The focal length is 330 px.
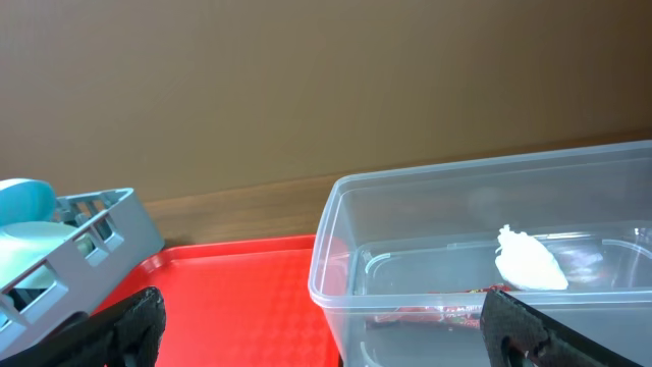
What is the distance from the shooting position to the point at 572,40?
50.1cm

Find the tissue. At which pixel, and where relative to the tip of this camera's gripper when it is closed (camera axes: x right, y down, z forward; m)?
(531,260), offset (0.183, 0.034, 0.193)

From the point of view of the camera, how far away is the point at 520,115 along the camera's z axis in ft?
1.835

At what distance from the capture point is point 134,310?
0.263 ft

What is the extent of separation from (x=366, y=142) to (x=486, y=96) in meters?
0.214

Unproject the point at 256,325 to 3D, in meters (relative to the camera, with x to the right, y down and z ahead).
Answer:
(-0.067, 0.143, 0.329)

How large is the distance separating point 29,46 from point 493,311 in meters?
0.807

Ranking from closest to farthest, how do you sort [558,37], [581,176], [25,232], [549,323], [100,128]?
[549,323] → [581,176] → [25,232] → [558,37] → [100,128]

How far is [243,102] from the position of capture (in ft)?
1.949

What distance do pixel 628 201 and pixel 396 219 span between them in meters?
0.228

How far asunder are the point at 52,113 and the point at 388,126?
0.652 meters

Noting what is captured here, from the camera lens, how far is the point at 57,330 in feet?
1.152

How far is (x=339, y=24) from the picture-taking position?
0.522m

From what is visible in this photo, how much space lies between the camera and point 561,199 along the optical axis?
0.338m

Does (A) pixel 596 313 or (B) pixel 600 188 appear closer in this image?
(A) pixel 596 313

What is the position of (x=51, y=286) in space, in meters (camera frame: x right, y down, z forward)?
(-0.295, 0.114, 0.355)

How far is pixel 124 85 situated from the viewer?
23.68 inches

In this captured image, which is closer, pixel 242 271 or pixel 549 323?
pixel 549 323
